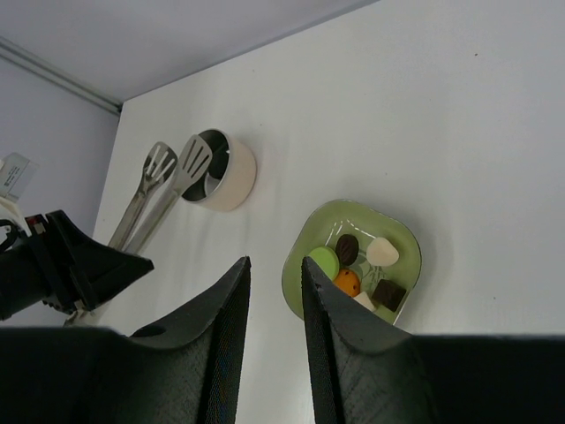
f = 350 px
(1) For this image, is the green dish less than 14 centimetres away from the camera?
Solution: nope
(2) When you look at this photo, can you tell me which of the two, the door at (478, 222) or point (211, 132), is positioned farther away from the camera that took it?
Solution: door not found
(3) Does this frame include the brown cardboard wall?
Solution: nope
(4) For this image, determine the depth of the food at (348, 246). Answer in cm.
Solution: 40 centimetres
